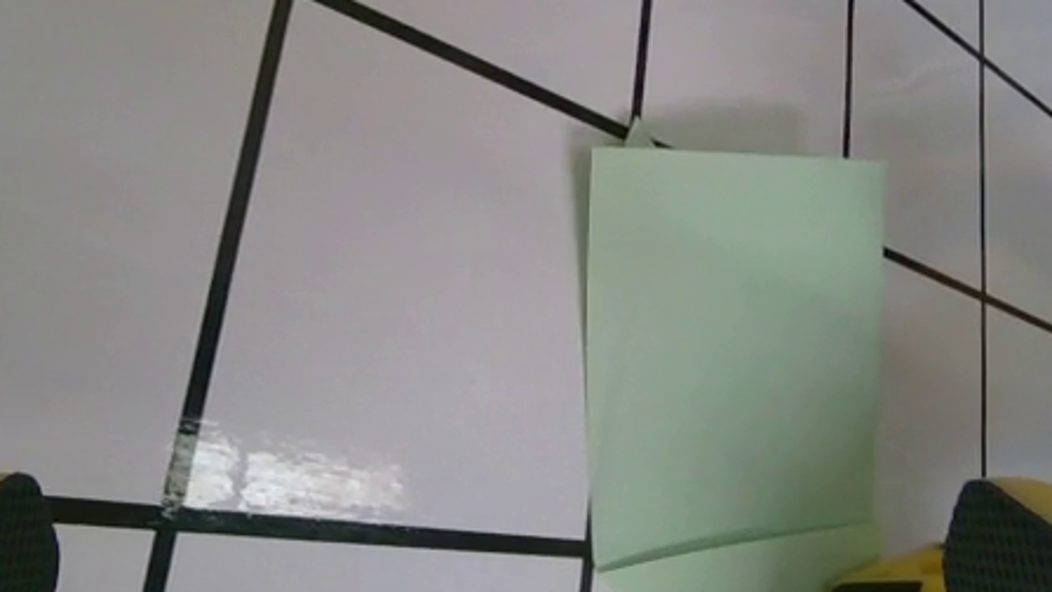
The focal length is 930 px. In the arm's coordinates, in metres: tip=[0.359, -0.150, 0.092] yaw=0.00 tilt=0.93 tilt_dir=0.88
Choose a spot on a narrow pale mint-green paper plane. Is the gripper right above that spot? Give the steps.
Narrow pale mint-green paper plane: pixel (733, 271)
Spot straight below the gripper: (177, 460)
Offset right in the image ≈ 0.153 m
Offset up in the image ≈ 0.043 m
Image right, in the arm's axes = (cos(yaw), sin(yaw)) = (cos(0.00), sin(0.00)) = (1.000, 0.000)
Image up, in the arm's axes = (-sin(yaw), cos(yaw)) = (0.000, 1.000)
Move = offset right × image right + offset up × image up = 0.153 × (1.000, 0.000) + 0.043 × (0.000, 1.000) = (0.153, 0.043) m
New position = tip + move = (0.359, -0.150) + (0.153, 0.043) = (0.512, -0.107) m
Distance to move = √(0.153² + 0.043²) = 0.159 m
Lined up (within 0.02 m)? 0.159 ≥ 0.02, so no
